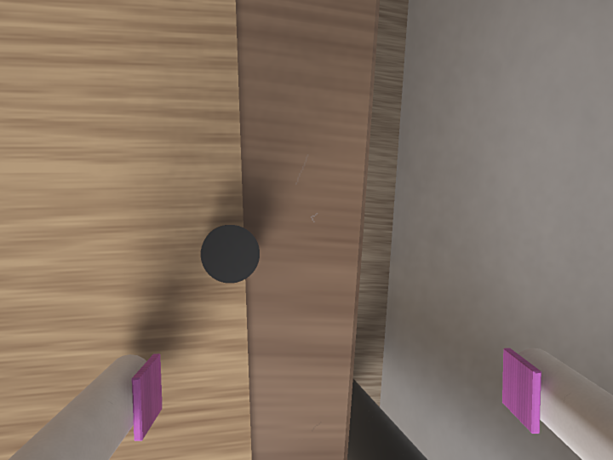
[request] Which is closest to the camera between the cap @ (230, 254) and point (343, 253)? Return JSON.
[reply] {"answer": "cap @ (230, 254)"}
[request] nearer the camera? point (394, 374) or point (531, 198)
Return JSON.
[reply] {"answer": "point (531, 198)"}
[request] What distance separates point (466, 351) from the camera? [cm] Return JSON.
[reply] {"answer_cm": 67.3}
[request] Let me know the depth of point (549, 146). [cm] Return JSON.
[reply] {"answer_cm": 53.5}
